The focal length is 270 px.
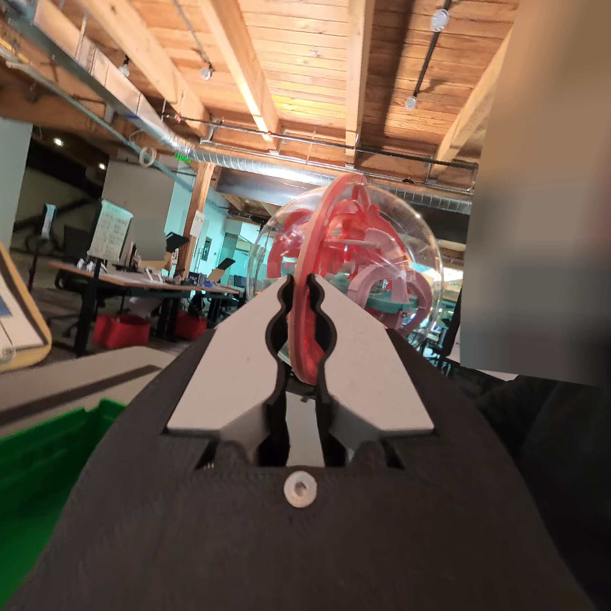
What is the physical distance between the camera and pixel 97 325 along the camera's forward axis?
2624 millimetres

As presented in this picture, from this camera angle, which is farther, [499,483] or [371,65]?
[371,65]

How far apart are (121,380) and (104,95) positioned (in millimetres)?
4031

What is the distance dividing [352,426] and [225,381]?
3.6 centimetres

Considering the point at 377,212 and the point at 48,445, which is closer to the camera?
the point at 377,212

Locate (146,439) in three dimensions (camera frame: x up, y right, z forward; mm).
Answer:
(-31, -36, 61)

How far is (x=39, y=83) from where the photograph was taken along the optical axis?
15.547 ft

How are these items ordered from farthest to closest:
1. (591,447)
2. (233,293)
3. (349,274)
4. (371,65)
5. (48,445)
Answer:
(233,293)
(371,65)
(48,445)
(591,447)
(349,274)

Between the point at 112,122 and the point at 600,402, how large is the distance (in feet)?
22.460

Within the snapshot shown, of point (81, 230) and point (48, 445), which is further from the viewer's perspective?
point (81, 230)

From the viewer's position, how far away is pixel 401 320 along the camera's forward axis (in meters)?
0.166

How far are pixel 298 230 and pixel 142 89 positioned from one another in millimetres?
5738

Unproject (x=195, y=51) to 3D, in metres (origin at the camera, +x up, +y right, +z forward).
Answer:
(3.040, -1.310, 3.149)

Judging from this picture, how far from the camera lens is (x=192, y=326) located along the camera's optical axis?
355.4 centimetres

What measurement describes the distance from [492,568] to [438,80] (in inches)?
150.99

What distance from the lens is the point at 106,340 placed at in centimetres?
262.4

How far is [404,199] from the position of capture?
3.899 m

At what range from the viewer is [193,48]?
122.33 inches

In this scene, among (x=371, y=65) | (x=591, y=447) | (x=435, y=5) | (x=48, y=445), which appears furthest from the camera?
(x=371, y=65)

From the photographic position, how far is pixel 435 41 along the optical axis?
2.272 meters

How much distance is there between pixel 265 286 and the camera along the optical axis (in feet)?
0.575

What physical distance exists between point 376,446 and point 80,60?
4185 millimetres

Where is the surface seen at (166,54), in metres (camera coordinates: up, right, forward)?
(3.131, -1.726, 3.279)
